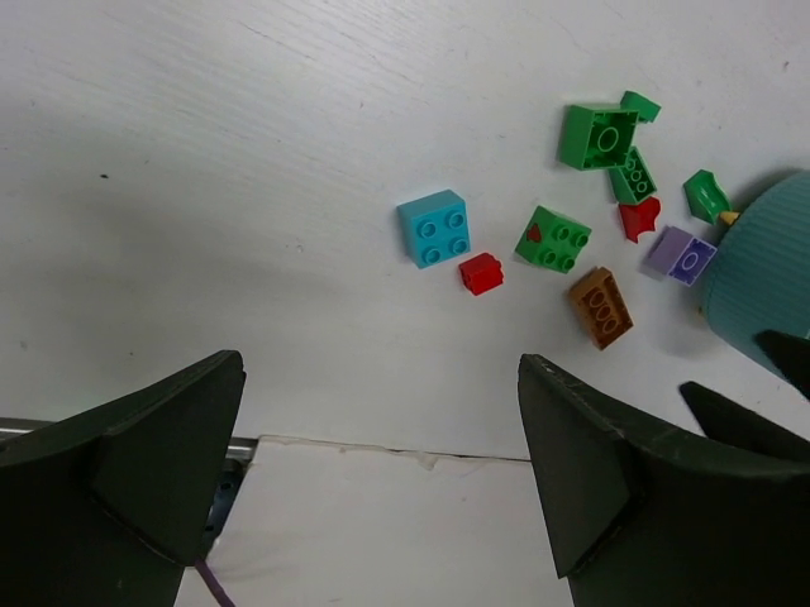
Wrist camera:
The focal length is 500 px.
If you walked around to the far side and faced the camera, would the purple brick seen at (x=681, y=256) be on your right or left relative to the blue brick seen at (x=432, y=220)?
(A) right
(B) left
(B) left

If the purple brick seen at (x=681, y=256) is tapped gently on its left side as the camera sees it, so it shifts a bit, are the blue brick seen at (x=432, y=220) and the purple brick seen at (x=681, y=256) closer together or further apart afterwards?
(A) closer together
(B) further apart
(B) further apart

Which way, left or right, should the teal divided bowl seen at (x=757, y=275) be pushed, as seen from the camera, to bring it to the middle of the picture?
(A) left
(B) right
(A) left

